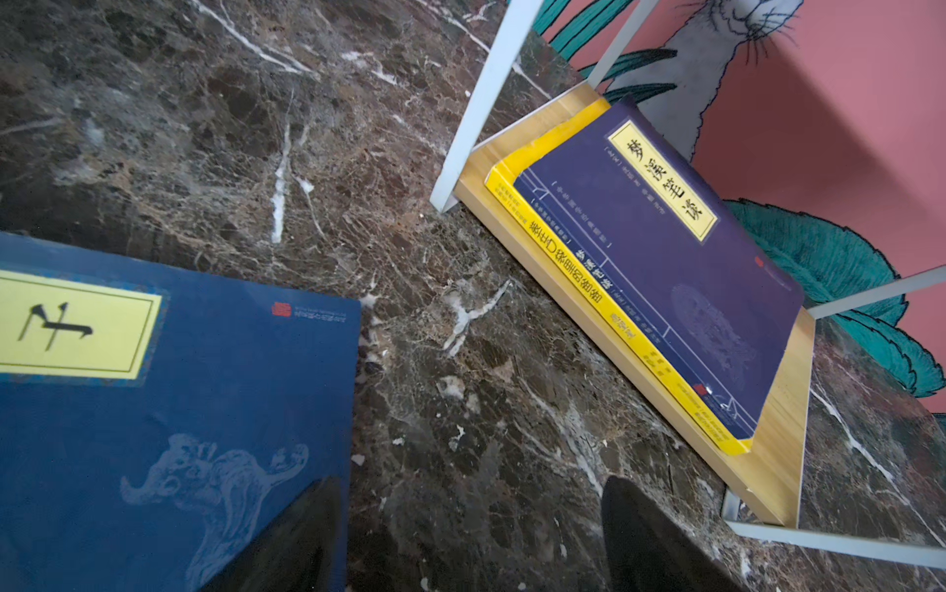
**Question:** How far ahead along the tool axis is the blue book located at [179, 410] from the TCP?
Options: 7.7 inches | 2.2 inches | 4.1 inches | 1.2 inches
**Answer:** 1.2 inches

**Question:** In order to align with the blue book located at [179, 410], should the arm translate left or right?
Options: right | left
**Answer:** left

